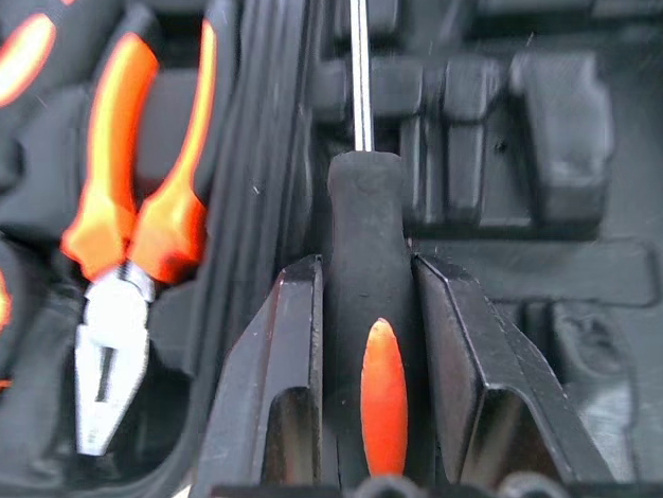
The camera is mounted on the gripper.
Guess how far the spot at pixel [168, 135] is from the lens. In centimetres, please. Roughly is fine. 13 cm
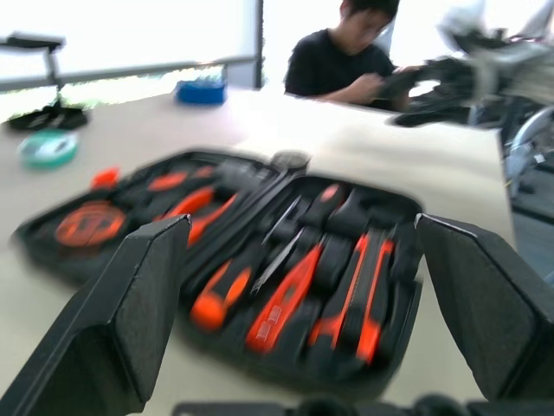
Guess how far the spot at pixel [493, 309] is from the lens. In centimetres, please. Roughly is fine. 7 cm
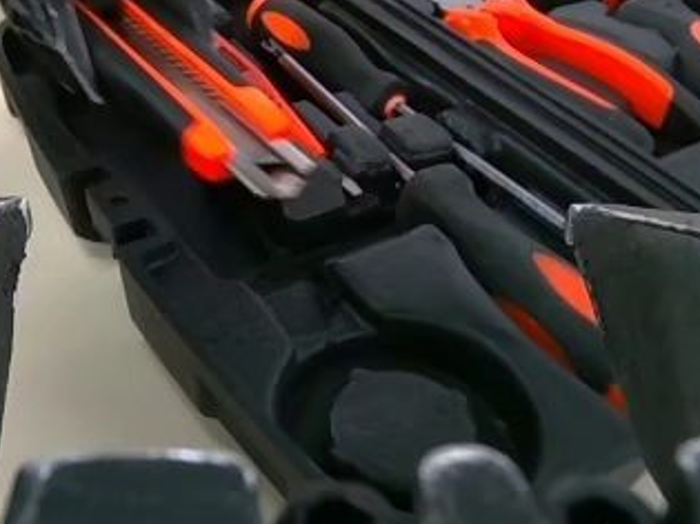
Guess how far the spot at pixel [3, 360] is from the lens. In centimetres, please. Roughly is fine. 9 cm
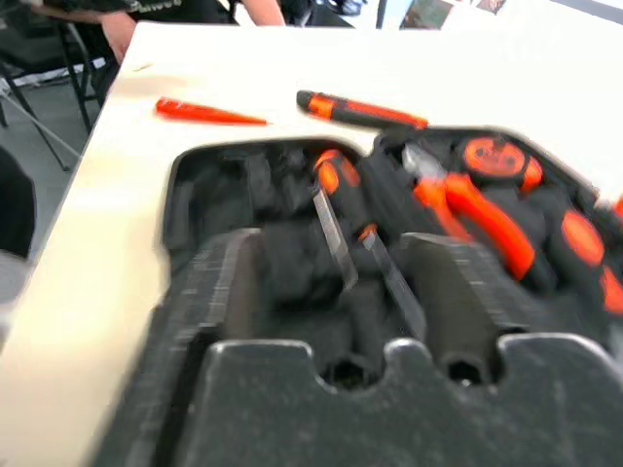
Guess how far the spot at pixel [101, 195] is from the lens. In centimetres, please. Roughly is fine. 29 cm
